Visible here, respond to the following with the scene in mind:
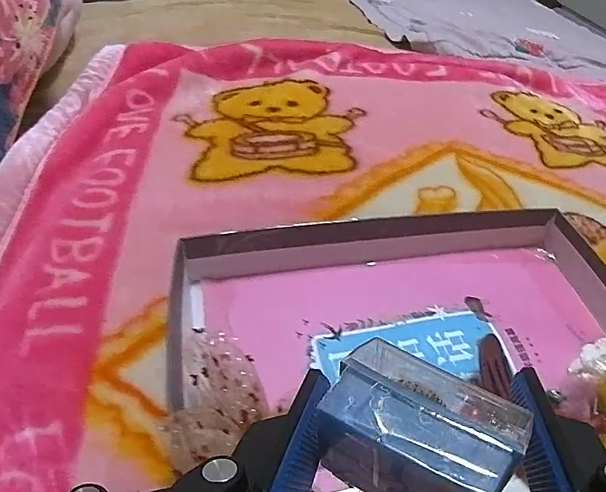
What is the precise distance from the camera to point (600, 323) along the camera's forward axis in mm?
300

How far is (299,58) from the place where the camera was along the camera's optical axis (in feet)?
2.026

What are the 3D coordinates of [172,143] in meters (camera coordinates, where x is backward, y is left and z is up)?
(-0.463, 0.137, 0.104)

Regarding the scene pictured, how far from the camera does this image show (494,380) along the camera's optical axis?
0.238 metres

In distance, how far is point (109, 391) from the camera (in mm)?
262

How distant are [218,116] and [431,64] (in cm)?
33.6

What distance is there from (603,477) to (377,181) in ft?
1.233

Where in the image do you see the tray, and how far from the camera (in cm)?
(604, 302), 29.9 cm

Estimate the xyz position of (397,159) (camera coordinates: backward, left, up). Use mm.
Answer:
(-456, -92, 87)

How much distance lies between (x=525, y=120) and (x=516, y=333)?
0.384 metres

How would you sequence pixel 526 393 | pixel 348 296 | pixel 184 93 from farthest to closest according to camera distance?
1. pixel 184 93
2. pixel 348 296
3. pixel 526 393

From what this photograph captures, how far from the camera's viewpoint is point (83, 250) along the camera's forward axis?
1.149 feet

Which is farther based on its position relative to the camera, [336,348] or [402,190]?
[402,190]

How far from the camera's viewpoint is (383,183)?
1.390 feet

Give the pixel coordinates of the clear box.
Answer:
(426,438)

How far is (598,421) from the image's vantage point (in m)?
0.217

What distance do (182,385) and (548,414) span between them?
18.6 cm

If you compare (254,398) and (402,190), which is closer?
(254,398)

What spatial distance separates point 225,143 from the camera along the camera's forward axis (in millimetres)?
465
